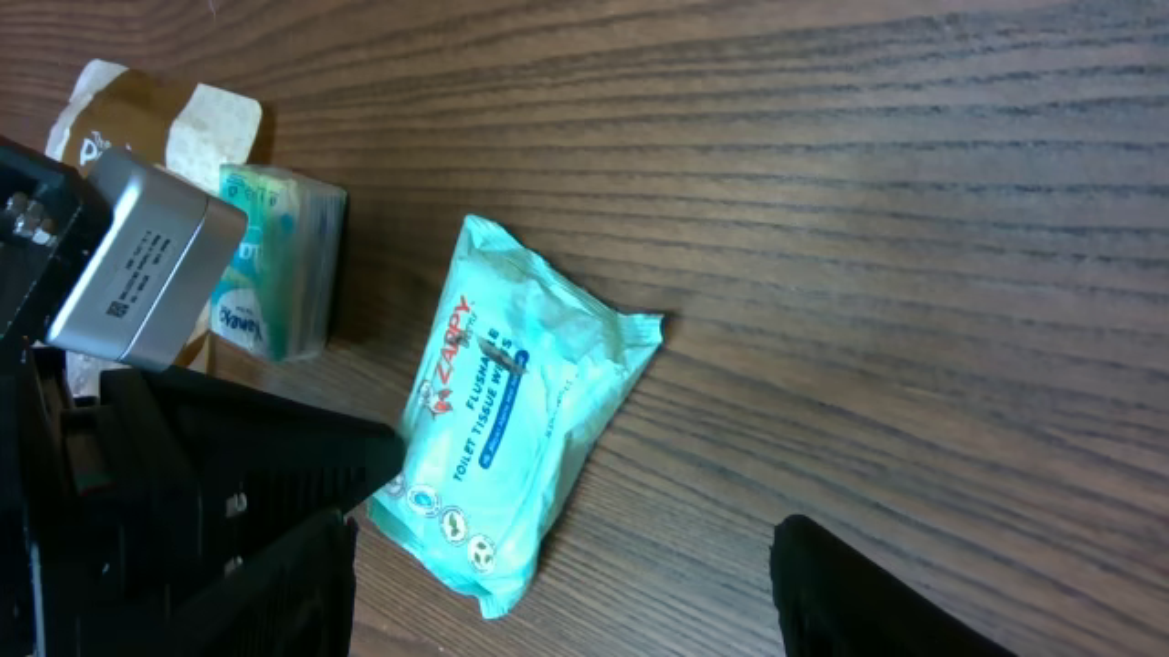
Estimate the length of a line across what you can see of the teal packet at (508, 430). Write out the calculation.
Real size ≈ 6.7 cm
Endpoints: (415, 379), (579, 469)
Apparent size = √((579 - 415)² + (469 - 379)²) = 187 px
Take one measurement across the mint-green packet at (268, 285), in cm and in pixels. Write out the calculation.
Real size ≈ 7.7 cm
Endpoints: (259, 354), (285, 170)
Apparent size = √((285 - 259)² + (354 - 170)²) = 186 px
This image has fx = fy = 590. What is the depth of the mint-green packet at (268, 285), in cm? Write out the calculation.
Distance from the camera = focal length × real size / apparent size = 590 × 7.7 / 186 = 24.4 cm
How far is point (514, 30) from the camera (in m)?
0.204
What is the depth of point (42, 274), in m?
0.117
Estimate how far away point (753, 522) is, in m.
0.184
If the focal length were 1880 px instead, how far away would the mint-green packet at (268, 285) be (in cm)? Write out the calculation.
Distance from the camera = focal length × real size / apparent size = 1880 × 7.7 / 186 = 77.8 cm
